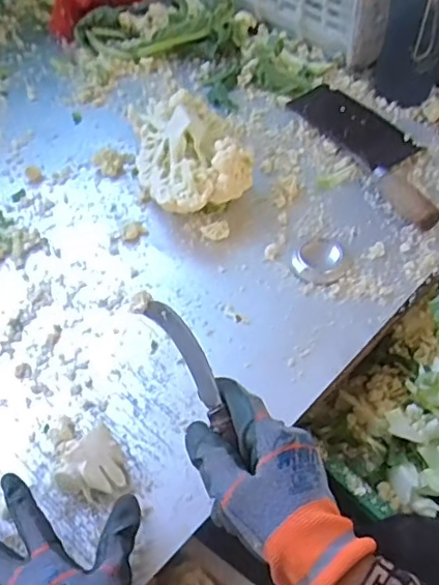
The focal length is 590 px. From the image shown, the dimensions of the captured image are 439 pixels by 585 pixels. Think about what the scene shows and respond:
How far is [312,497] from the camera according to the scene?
349 mm

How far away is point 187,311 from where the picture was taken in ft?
1.999

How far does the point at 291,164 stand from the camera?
2.342 feet

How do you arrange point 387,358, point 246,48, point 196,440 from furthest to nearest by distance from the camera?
1. point 246,48
2. point 387,358
3. point 196,440

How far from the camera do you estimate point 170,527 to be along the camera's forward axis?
19.04 inches

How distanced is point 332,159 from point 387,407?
29.6 cm

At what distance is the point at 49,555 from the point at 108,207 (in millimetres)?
397

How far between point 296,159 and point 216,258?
0.555ft

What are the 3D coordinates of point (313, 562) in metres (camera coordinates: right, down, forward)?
(0.054, 0.155, 0.322)

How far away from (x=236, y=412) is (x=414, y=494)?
263 mm

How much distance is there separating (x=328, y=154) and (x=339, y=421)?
1.031ft

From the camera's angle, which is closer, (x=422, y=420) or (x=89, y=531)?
(x=89, y=531)

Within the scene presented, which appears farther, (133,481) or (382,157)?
(382,157)

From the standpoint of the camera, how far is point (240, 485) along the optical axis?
34.5 cm

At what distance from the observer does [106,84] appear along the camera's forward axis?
80.5 centimetres

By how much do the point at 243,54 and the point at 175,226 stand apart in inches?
11.33

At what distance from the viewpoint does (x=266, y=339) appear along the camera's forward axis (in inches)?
23.02

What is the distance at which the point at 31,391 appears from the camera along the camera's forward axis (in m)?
0.564

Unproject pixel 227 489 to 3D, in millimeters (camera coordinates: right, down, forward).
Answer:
(5, 119, 347)

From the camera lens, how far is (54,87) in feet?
2.664

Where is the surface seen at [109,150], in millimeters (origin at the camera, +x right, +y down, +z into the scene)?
(-131, -167, 741)

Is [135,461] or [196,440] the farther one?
[135,461]

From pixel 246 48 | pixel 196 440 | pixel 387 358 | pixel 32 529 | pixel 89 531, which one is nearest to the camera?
pixel 196 440
